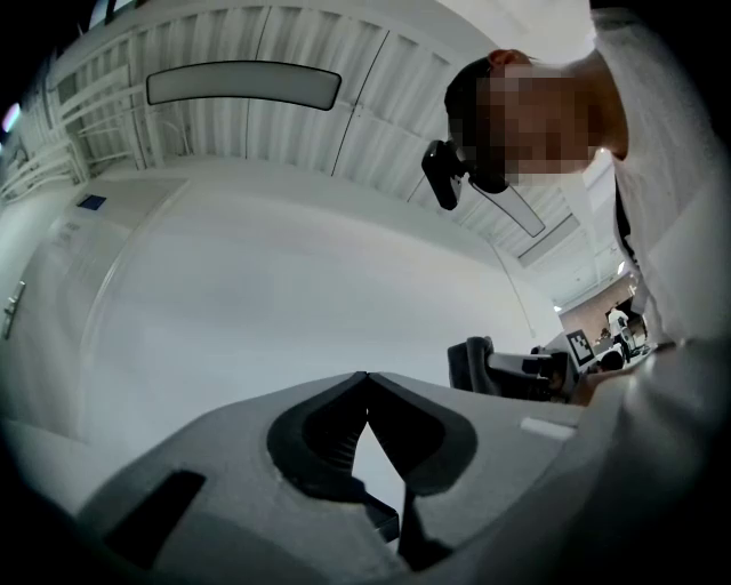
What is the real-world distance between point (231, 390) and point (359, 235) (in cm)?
88.2

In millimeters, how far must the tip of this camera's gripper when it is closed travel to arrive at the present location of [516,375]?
198

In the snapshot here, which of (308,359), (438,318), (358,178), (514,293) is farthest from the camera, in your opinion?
(514,293)

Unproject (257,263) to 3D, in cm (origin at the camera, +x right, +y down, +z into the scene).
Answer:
(-43.4, -10.6, 62.9)

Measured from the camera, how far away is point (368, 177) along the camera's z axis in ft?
4.09

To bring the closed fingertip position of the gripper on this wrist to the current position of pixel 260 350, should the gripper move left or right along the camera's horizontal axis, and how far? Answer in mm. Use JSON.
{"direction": "left", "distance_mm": 345}

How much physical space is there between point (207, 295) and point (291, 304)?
319mm

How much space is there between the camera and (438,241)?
1246 millimetres

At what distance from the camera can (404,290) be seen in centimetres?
85.3

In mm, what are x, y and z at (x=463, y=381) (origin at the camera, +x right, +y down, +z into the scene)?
(152, 142, 227)

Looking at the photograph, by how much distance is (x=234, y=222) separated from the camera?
674 mm

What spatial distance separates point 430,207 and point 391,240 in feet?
2.70

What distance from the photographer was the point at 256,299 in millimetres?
564

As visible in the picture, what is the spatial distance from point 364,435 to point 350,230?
0.94 m

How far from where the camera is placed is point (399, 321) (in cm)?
74.7

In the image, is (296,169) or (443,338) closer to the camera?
(443,338)

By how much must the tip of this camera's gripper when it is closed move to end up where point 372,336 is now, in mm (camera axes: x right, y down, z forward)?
(24, 134, 559)

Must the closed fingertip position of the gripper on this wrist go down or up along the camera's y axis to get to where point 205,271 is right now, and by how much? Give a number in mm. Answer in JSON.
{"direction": "up", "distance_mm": 123}

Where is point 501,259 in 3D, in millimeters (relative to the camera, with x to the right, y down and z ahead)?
(1613, -347, 1704)

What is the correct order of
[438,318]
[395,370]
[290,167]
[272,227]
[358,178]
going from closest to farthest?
[395,370] → [272,227] → [438,318] → [290,167] → [358,178]

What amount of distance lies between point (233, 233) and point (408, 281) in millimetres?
881

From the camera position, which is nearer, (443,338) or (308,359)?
(308,359)

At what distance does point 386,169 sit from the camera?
1.20 metres

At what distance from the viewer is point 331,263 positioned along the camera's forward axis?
2.518 feet

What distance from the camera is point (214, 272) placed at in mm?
538

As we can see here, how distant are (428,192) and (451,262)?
2.275ft

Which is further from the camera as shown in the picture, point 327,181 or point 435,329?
point 327,181
